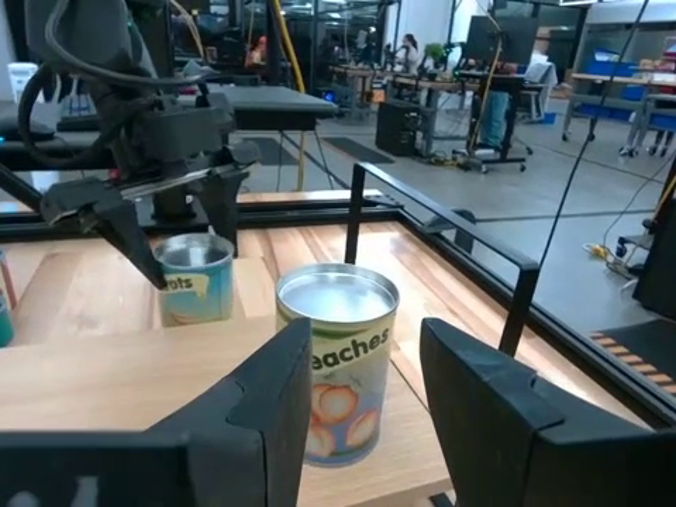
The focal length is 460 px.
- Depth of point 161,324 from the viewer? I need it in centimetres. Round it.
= 43
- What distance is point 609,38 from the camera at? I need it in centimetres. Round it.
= 448
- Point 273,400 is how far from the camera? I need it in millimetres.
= 65
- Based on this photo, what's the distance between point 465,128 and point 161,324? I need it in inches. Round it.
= 184
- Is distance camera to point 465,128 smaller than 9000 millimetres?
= yes
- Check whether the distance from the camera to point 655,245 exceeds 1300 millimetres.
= yes
